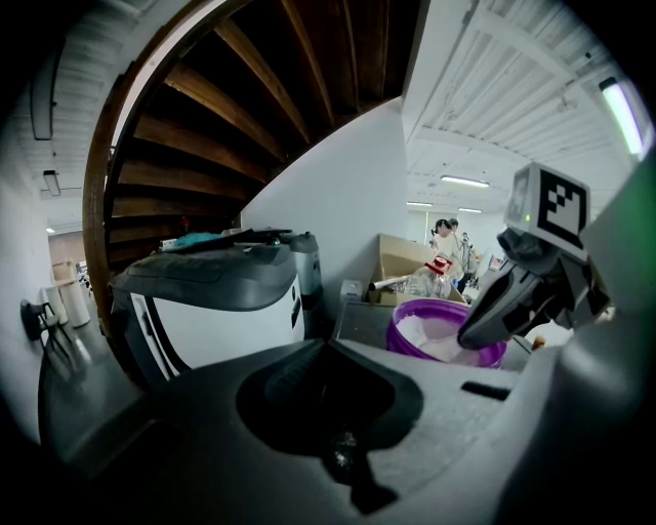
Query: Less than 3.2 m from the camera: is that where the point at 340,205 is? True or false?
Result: True.
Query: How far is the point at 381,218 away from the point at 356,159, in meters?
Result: Around 0.59 m.
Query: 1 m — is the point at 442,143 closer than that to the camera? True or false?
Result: False.
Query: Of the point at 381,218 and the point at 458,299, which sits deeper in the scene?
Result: The point at 381,218 is the more distant one.
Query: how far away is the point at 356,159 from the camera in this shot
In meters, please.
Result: Depth: 1.22 m.
